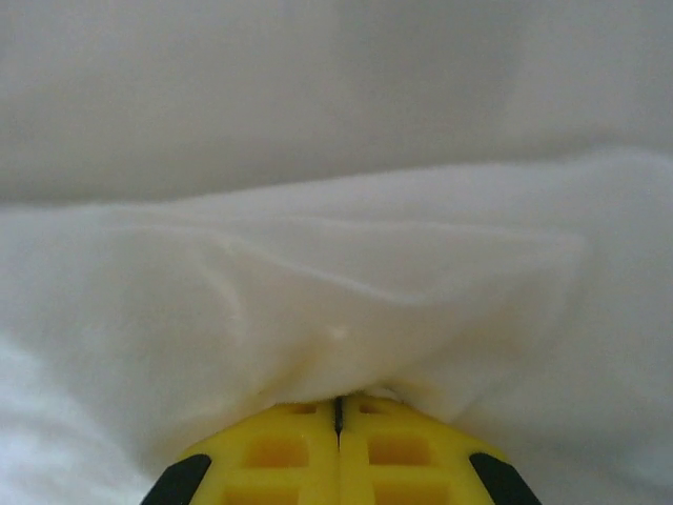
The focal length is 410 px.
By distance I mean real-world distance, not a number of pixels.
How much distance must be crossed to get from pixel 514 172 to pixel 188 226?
0.199 ft

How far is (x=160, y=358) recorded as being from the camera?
8.5 centimetres

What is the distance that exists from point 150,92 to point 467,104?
2.16 inches

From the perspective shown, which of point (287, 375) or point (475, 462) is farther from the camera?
point (287, 375)

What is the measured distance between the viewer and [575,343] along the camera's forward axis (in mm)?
80

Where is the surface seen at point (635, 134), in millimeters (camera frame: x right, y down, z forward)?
(46, -18, 63)

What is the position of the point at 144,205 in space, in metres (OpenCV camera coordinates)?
(-0.038, -0.010, 0.084)

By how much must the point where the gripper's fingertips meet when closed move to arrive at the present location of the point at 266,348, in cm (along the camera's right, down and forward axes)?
(-1.4, -1.6, -1.2)

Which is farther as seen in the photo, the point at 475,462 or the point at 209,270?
the point at 209,270

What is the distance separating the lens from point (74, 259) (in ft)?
0.282

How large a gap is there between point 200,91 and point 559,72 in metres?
0.058

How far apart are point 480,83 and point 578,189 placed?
0.95 inches

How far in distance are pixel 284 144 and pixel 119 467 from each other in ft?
0.258

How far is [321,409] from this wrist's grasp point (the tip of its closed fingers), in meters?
0.016

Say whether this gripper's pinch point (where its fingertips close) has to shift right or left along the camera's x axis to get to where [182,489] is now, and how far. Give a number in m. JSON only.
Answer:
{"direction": "left", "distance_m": 0.022}

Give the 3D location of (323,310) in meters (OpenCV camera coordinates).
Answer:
(-0.002, 0.011, 0.079)

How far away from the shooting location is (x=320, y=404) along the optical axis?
8.0 centimetres

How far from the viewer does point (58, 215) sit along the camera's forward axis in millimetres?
87

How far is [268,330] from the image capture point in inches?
3.19

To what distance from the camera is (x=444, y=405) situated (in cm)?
8.1

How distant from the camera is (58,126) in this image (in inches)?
3.13

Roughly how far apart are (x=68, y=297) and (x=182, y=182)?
0.036 metres

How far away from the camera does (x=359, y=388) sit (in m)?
0.081
